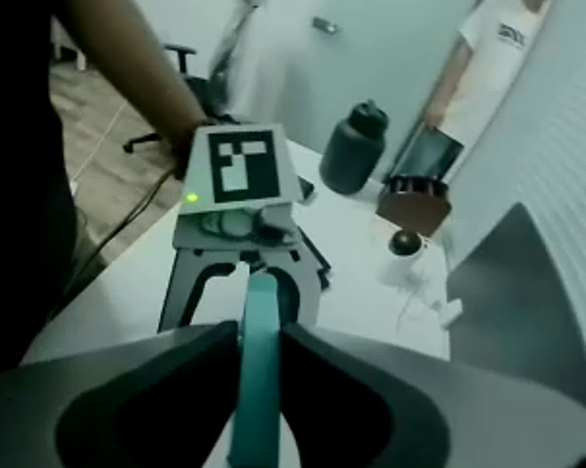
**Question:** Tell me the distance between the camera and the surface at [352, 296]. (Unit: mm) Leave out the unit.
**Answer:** 536

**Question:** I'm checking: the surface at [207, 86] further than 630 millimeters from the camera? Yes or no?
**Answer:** Yes

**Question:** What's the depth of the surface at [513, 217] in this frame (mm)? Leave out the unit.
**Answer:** 471

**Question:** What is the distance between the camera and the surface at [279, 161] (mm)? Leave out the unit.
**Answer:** 213

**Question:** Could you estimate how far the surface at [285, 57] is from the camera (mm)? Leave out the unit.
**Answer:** 1572

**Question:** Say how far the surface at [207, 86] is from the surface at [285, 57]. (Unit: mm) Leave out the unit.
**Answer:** 540

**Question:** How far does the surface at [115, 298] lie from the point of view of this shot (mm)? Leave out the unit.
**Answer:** 375

